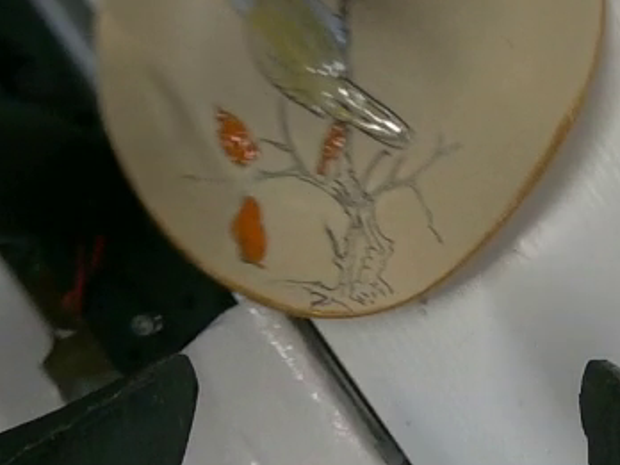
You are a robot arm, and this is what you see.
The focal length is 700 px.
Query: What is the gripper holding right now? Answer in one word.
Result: Nothing
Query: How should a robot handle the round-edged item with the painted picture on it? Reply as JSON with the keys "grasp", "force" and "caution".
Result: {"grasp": "pinch the rim at the edge", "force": "gentle", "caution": "it may be breakable, so keep it level and avoid scraping the painted picture"}
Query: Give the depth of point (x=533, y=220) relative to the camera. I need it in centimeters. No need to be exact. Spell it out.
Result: twenty-four centimetres
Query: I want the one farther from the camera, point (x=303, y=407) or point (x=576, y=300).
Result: point (x=303, y=407)
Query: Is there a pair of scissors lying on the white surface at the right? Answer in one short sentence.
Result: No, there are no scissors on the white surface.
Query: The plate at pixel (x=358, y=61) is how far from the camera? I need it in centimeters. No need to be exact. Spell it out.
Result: twenty-seven centimetres
